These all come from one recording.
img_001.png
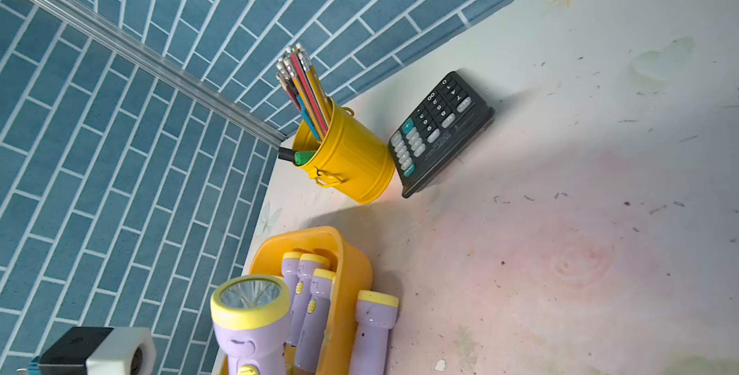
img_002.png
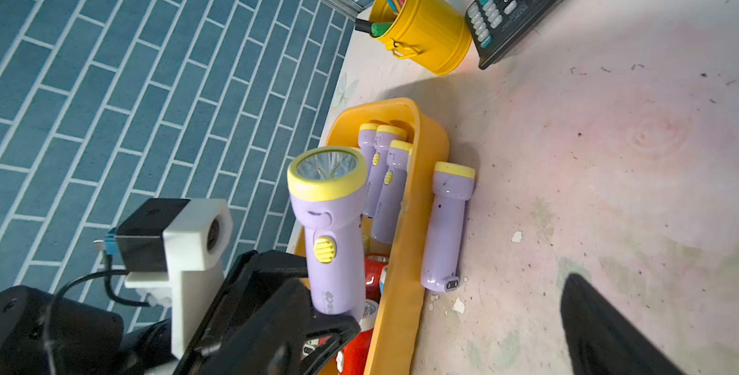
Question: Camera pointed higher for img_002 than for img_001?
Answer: no

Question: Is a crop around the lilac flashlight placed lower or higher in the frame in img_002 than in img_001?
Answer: higher

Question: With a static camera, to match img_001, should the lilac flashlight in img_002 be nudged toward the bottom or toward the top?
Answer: toward the bottom

